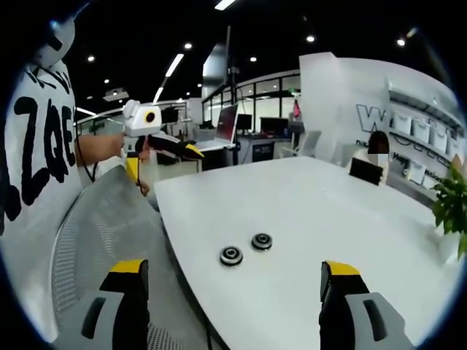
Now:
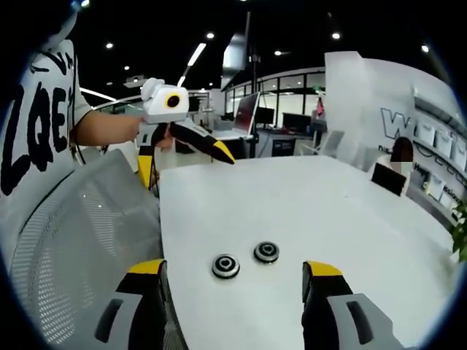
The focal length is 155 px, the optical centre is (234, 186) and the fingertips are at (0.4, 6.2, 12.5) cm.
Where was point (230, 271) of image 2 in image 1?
[235, 259]
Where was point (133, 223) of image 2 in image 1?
[138, 233]
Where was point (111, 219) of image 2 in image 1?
[118, 230]
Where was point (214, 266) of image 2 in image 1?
[222, 256]
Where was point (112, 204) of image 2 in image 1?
[119, 216]
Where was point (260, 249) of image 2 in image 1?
[257, 239]
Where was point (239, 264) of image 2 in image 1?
[242, 253]
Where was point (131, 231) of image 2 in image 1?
[137, 240]
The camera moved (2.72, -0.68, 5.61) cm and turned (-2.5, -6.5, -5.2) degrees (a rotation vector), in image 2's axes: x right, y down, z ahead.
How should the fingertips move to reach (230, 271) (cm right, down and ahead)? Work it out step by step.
Same point in image 1: (235, 259)
Lens distortion: too large to triangulate
Estimated depth ≈ 20.4 cm
Right of the camera ≈ -0.7 cm
Down from the camera ≈ 12.6 cm
From the fingertips = (right, down, depth) - fingertips = (-0.7, 12.6, 20.4) - (0.4, 6.2, 12.5) = (-1.1, 6.4, 7.9) cm
Between the fingers? no
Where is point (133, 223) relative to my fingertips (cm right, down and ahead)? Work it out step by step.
Same point in image 1: (138, 233)
Lens distortion: too large to triangulate
Estimated depth ≈ 25.5 cm
Right of the camera ≈ -20.3 cm
Down from the camera ≈ 7.4 cm
From the fingertips = (right, down, depth) - fingertips = (-20.3, 7.4, 25.5) - (0.4, 6.2, 12.5) = (-20.7, 1.2, 13.0) cm
Between the fingers? no
